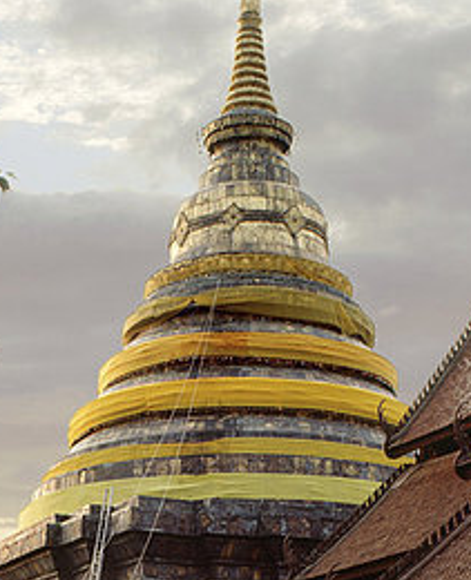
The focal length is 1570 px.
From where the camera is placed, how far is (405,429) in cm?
2558

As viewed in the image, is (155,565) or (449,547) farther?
(155,565)

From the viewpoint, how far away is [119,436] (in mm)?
36892

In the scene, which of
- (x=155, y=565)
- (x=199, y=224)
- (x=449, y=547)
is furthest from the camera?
(x=199, y=224)

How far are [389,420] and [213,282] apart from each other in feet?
19.0

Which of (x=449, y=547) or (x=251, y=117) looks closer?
(x=449, y=547)

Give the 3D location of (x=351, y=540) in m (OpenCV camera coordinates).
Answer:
(1.86, 4.01, 24.97)

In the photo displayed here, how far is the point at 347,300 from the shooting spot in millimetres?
41108

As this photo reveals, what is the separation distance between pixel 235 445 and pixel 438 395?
10.3 metres

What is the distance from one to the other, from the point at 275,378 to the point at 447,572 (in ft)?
61.5

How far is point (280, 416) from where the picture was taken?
3619cm

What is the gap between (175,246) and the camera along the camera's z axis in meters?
42.7

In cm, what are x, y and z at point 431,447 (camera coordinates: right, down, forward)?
(319, 256, 2554)

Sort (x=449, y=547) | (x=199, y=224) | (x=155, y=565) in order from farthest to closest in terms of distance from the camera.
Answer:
(x=199, y=224), (x=155, y=565), (x=449, y=547)

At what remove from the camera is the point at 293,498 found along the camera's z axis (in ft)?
110

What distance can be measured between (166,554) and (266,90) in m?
16.1

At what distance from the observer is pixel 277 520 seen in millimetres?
33053

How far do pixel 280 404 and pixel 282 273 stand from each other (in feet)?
16.2

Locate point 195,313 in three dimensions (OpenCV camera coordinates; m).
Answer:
(-1.00, 0.58, 39.06)

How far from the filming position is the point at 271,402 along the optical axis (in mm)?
36274

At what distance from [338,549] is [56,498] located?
13.0 meters

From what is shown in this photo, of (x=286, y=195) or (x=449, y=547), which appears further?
(x=286, y=195)

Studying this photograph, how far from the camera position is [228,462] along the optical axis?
114ft
